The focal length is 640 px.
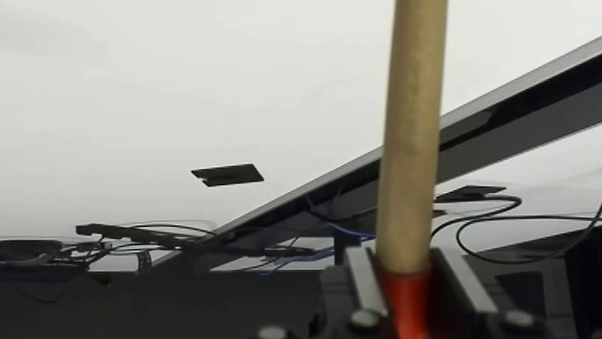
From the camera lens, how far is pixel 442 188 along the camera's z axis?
92.8cm

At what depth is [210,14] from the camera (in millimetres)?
420

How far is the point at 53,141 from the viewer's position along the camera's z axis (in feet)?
2.047

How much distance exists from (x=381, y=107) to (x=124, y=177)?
33.4cm

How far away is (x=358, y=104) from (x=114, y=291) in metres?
1.120

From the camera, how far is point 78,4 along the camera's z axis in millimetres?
396

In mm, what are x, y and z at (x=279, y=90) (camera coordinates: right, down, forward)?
(-19, -66, 548)

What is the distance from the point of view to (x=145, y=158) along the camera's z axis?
696 mm

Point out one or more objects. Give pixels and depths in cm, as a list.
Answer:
- marker (412, 121): 15.4 cm

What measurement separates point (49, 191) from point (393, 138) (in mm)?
726

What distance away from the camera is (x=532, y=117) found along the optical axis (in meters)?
0.755

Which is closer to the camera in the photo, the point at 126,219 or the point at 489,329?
the point at 489,329

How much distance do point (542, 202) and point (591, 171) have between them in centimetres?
20.6

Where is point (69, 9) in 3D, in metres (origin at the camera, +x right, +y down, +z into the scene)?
(-0.143, -0.099, 0.399)

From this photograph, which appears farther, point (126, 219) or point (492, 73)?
point (126, 219)

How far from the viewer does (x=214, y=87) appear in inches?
20.96

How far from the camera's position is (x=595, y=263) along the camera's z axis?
2.171 m

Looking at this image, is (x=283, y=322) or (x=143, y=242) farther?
(x=283, y=322)
